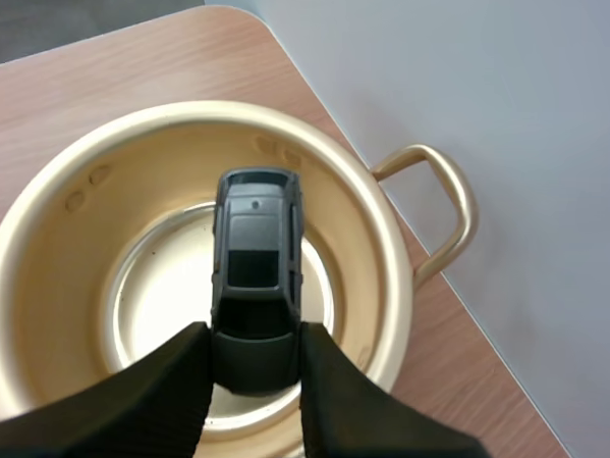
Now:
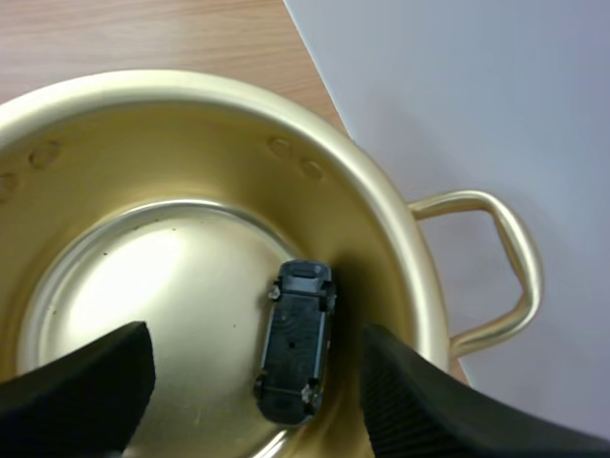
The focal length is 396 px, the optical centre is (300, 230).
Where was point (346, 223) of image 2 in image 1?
[331, 196]
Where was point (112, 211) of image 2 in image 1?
[156, 219]
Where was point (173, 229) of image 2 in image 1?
[204, 227]
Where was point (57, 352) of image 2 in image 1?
[127, 328]
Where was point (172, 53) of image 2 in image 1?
[190, 94]
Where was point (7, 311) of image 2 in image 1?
[89, 299]
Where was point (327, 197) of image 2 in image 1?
[313, 178]
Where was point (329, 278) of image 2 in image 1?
moved
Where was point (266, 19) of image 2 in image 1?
[261, 53]
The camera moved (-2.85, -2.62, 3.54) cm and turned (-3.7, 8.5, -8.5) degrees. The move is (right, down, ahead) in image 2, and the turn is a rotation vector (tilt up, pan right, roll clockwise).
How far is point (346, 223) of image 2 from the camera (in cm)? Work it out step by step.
Same point in image 1: (331, 196)
Lens distortion: small
Without the rotation = (331, 196) rotated by (3.7, -8.5, 8.5) degrees = (279, 171)
Disparity in x = 279 - 346 = -67 px
Pixels from centre = 279 - 300 = -21 px
Depth = (focal length * move right - pixels from centre * move ahead) / disparity = (396 * (-2.85) - (-21) * 3.54) / (-67) = (-1128.6 - (-74.34)) / (-67) = -1054.26 / (-67) = 15.7 cm
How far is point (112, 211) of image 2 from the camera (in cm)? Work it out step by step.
Same point in image 1: (156, 219)
Lens distortion: small
Without the rotation = (156, 219) rotated by (3.7, -8.5, 8.5) degrees = (90, 164)
Disparity in y = 164 - 211 = -47 px
Pixels from centre = 164 - 230 = -66 px
Depth = (focal length * move down - pixels from centre * move ahead) / disparity = (396 * (-2.62) - (-66) * 3.54) / (-47) = (-1037.52 - (-233.64)) / (-47) = -803.88 / (-47) = 17.1 cm
